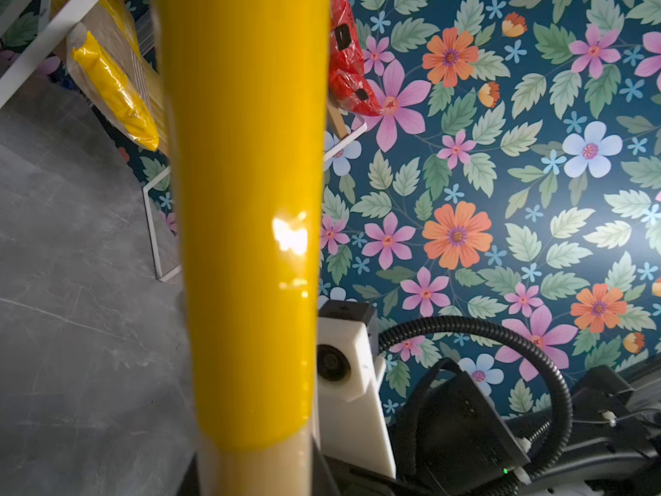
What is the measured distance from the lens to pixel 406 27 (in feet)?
2.026

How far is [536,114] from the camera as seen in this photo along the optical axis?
0.655 meters

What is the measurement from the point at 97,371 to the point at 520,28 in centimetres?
77.7

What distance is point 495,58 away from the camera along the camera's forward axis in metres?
0.634

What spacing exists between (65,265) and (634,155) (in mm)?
873

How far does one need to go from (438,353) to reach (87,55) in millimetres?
728

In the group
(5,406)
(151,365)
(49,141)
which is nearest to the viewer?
(5,406)

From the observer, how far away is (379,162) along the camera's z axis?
658 millimetres

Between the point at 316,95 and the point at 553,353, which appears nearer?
the point at 316,95

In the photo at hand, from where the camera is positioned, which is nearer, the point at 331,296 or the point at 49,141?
the point at 49,141

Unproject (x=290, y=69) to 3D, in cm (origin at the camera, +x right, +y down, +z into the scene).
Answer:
(-0.5, -2.0, 4.1)

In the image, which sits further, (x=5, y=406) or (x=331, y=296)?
(x=331, y=296)

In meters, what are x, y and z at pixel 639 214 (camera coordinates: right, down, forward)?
(0.511, -0.053, 0.695)

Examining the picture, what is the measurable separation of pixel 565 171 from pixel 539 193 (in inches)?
1.98

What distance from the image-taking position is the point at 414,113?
644 mm

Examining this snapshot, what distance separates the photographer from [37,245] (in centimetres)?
28.9

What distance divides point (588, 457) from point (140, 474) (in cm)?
43.7

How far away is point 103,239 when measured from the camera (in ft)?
1.282

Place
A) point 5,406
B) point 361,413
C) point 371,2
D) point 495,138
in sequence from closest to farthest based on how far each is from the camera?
point 361,413 < point 5,406 < point 371,2 < point 495,138

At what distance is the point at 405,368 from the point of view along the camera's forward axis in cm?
73.9

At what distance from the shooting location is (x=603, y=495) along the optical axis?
0.420 m

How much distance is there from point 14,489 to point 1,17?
17.74 inches

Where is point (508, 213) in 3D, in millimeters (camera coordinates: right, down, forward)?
(310, -59, 685)
